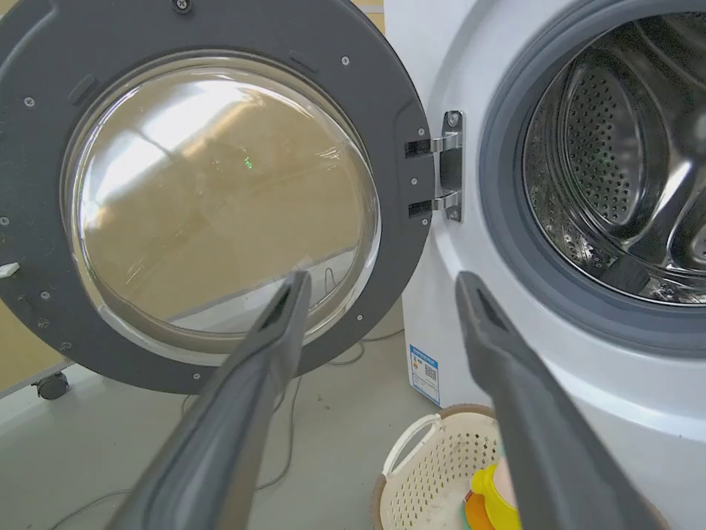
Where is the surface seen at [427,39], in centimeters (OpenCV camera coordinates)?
(8.5, -25.8, 40.1)

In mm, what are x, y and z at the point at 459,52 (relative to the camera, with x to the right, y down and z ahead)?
(118, -235, 386)

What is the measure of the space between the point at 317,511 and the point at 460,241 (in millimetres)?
483

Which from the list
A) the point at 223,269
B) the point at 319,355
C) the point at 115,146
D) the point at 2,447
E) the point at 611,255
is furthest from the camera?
the point at 2,447

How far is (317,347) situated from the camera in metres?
0.468

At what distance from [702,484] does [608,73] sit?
62.7 centimetres

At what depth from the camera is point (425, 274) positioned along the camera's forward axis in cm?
56.1

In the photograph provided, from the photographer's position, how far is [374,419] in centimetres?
71.9

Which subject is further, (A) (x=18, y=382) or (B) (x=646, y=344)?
(A) (x=18, y=382)

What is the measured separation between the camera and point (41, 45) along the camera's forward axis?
28.3 cm

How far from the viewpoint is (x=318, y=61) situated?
1.124 feet

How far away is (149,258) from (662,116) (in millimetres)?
757

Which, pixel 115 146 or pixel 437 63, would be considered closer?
pixel 115 146

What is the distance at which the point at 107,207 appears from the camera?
335mm

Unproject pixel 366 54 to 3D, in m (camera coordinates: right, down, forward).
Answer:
(0.014, -0.208, 0.352)

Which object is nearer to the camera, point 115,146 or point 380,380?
point 115,146

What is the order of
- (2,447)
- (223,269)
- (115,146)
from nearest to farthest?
1. (115,146)
2. (223,269)
3. (2,447)

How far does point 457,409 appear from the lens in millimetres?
521

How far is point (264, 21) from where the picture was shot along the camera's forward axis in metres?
0.316

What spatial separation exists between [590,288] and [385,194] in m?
0.271

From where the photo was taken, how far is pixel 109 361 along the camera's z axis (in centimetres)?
40.1

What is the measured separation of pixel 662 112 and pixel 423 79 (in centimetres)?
43.2

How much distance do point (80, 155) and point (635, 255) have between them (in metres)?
0.848
